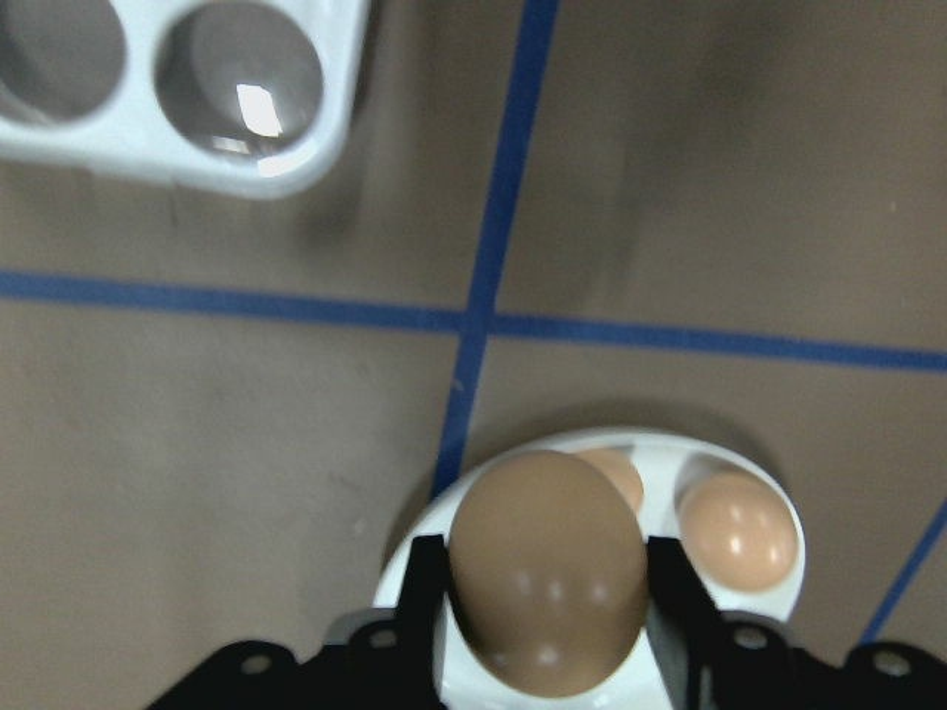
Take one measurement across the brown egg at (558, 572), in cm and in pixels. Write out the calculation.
Physical size: about 3.7 cm
Endpoints: (455, 583), (645, 564)
Size in pixels = sqrt((645 - 455)^2 + (583 - 564)^2) = 191 px
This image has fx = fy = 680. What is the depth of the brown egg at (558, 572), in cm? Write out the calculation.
Distance from the camera = focal length * physical size / size in pixels = 680 * 3.7 / 191 = 13.2 cm
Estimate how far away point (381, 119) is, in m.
0.209
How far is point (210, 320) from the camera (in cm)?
22.9
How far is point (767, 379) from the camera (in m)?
0.267
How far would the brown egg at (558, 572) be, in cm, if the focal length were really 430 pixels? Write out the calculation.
Distance from the camera = focal length * physical size / size in pixels = 430 * 3.7 / 191 = 8.3 cm
